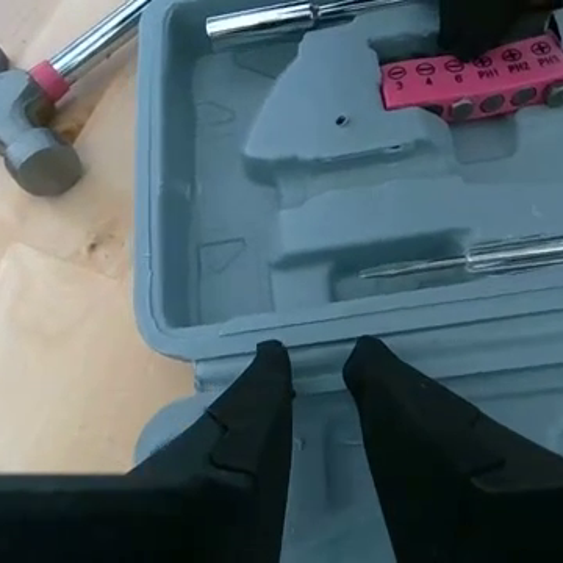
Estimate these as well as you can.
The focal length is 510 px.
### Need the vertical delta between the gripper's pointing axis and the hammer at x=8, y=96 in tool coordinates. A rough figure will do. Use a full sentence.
Aligning the fingers with the hammer at x=8, y=96, as seen in the wrist camera, takes a vertical move of 58 millimeters up.

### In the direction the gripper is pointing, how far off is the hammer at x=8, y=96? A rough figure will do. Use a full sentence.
Along the gripper's pointing direction, the hammer at x=8, y=96 lies ahead of the fingertips by 71 millimeters.

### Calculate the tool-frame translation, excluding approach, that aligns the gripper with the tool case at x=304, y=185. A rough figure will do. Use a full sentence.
Depth aside, aligning with the tool case at x=304, y=185 needs a move of 5 millimeters left and 34 millimeters up.

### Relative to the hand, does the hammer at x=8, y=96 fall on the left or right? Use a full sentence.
In this image, the hammer at x=8, y=96 sits on the gripper's left.

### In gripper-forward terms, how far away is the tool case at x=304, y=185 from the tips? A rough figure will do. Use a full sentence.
The forward offset of the tool case at x=304, y=185 from the gripper's fingertips along the approach axis is 43 millimeters.

